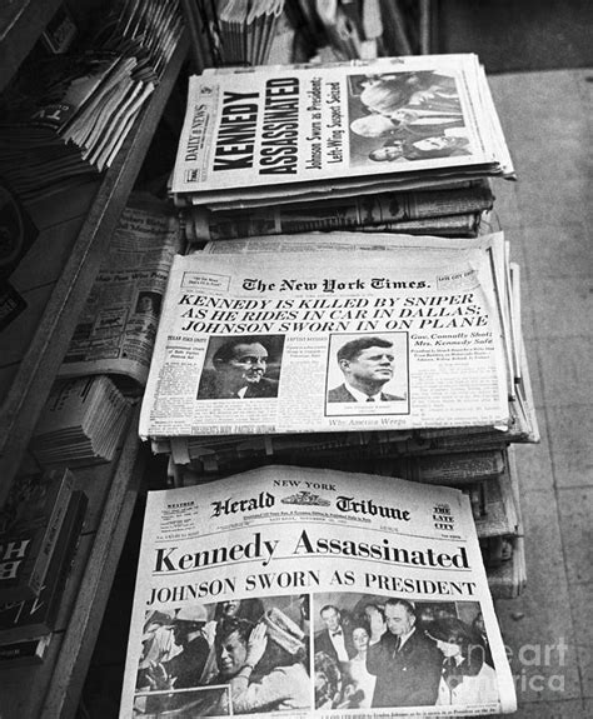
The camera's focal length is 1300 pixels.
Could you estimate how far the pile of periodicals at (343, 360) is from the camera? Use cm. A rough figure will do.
138 cm
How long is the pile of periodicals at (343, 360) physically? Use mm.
400 mm
